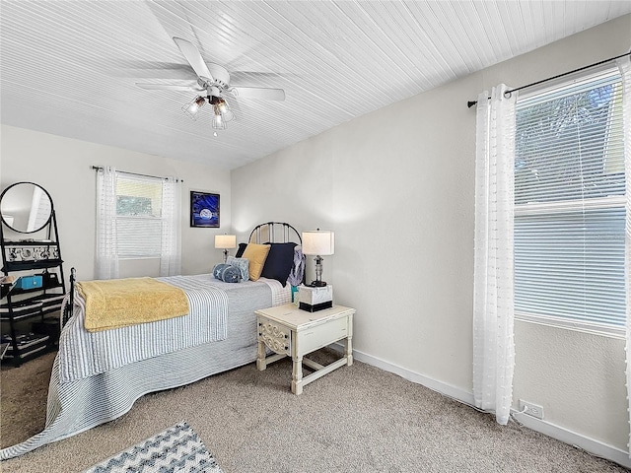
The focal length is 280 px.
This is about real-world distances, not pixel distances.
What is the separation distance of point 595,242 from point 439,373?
1404mm

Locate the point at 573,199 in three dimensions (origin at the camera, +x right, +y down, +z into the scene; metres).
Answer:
(1.58, -0.23, 1.74)

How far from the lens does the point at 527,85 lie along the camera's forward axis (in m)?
1.90

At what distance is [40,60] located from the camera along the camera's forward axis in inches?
77.8

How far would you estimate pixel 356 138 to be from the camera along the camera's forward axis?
2947 millimetres

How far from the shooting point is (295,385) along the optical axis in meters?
2.23

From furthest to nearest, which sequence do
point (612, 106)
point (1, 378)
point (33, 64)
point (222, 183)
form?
point (222, 183) → point (1, 378) → point (33, 64) → point (612, 106)

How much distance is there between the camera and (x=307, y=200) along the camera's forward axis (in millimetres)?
3504

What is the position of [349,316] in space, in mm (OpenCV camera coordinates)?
(328, 776, 2746)

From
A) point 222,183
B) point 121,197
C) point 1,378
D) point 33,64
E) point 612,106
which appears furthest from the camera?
point 222,183

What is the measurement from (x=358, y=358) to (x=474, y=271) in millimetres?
1480

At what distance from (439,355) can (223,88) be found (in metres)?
2.66

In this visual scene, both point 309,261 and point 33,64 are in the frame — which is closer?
point 33,64

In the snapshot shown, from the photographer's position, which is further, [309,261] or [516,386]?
[309,261]

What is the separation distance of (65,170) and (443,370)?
473 cm

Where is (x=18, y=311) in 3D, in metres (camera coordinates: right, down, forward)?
(-2.94, 0.74, 2.81)

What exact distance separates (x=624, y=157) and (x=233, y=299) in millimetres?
2887

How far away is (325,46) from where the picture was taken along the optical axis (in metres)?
1.86

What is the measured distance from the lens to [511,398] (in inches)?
73.9

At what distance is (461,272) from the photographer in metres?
2.19

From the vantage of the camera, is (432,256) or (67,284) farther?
(67,284)

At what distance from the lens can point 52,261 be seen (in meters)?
3.26

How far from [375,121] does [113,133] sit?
3030 millimetres
